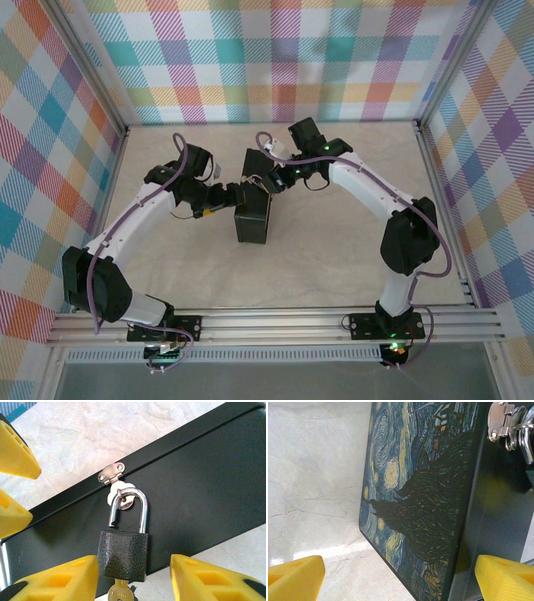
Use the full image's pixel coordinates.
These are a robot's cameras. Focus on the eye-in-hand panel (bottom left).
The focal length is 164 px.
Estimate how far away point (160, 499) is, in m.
0.113
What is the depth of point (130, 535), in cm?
9.6
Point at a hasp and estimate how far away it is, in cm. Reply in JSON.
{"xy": [111, 473], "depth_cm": 12.4}
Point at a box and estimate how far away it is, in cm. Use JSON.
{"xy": [199, 485], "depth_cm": 11.2}
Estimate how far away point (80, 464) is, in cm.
36.7
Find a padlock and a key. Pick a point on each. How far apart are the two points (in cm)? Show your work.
Padlock: pixel (123, 553), depth ≈ 9.3 cm
Key: pixel (118, 593), depth ≈ 9.6 cm
Offset in the image plane ≈ 2.5 cm
Depth offset = 9.6 - 9.3 = 0.3 cm
Total distance = √(offset in the image plane² + depth offset²) = √(2.5² + 0.3²) = 2.5 cm
